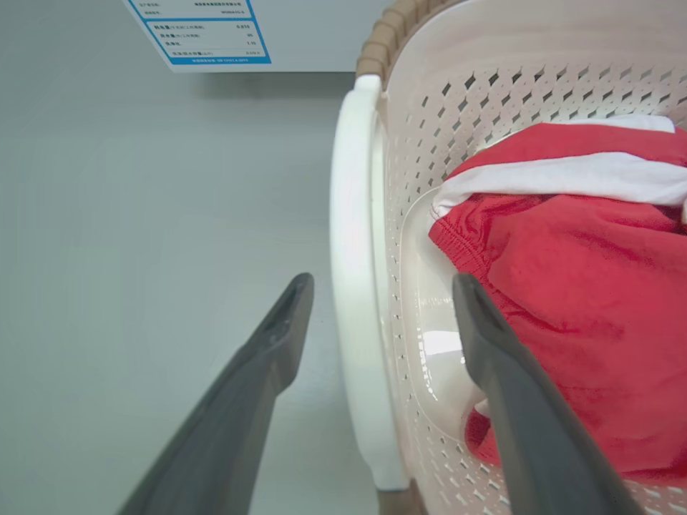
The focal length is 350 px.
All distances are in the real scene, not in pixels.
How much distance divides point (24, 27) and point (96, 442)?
357 mm

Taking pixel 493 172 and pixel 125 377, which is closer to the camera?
pixel 493 172

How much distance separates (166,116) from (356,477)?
0.301 meters

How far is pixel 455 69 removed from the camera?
149 mm

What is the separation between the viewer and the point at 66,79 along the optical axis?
0.307 metres

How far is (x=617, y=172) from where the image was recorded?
6.16 inches

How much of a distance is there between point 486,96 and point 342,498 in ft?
0.801

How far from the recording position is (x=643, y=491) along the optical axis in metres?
0.139

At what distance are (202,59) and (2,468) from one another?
29.6 cm

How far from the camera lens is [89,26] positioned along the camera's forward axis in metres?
0.322

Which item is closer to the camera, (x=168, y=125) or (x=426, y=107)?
(x=426, y=107)

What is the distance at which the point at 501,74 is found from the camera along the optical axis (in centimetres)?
15.9

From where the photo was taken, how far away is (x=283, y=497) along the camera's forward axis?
210 millimetres

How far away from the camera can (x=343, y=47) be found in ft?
0.761

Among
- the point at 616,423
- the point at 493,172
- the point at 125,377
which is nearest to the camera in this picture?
the point at 616,423

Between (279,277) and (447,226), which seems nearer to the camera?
(447,226)

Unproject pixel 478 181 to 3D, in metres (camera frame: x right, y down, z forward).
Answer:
(0.073, -0.041, 0.182)

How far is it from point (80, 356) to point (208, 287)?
3.67 inches

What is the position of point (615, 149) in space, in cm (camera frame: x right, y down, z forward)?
(13.9, -5.6, 16.5)

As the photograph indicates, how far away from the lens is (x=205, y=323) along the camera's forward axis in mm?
245

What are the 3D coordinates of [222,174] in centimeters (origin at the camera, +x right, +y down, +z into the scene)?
(-9.0, -6.2, 27.7)

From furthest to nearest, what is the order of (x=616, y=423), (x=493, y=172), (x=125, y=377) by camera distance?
(x=125, y=377) > (x=493, y=172) > (x=616, y=423)

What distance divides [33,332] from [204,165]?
162mm
